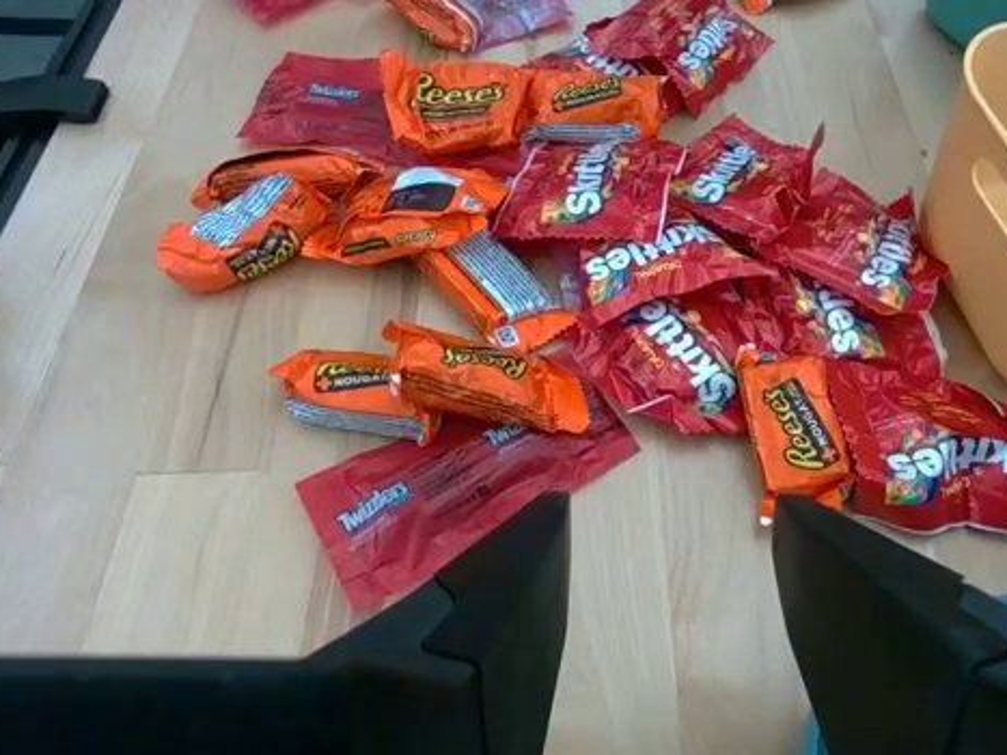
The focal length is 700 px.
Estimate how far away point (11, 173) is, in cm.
32.1
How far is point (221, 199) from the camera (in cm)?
29.4
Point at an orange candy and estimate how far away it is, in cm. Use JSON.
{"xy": [464, 378], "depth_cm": 23.9}
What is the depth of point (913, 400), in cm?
25.6
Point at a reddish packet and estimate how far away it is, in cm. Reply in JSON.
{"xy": [943, 443], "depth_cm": 24.1}
